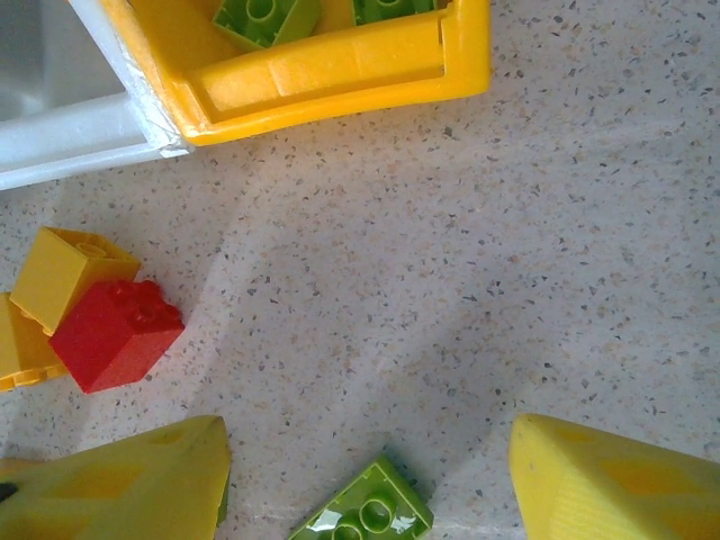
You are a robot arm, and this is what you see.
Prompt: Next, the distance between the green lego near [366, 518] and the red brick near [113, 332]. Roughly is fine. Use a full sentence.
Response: Going straight from the green lego near [366, 518] to the red brick near [113, 332] covers 128 mm.

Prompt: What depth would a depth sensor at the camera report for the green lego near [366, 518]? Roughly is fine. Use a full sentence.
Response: Measured from the camera, the green lego near [366, 518] is 171 mm away.

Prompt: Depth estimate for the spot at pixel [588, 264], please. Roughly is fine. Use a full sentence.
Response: Relative to the camera, the spot at pixel [588, 264] sits at a depth of 164 mm.

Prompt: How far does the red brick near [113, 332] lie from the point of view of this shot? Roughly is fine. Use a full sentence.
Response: By my estimate, the red brick near [113, 332] is 184 mm from the camera.

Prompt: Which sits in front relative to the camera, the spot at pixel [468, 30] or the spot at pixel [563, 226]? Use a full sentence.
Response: Of the spot at pixel [468, 30] and the spot at pixel [563, 226], the one in front from the camera's view is the spot at pixel [468, 30].

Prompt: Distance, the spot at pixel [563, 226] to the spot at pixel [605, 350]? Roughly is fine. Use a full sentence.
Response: Taking depth into account, the spot at pixel [563, 226] and the spot at pixel [605, 350] are 48 mm apart.

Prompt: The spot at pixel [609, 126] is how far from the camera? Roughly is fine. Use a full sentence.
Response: The camera sees the spot at pixel [609, 126] at a depth of 164 mm.

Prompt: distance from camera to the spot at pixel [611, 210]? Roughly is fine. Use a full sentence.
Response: Looking through the camera, the spot at pixel [611, 210] is about 162 mm away.

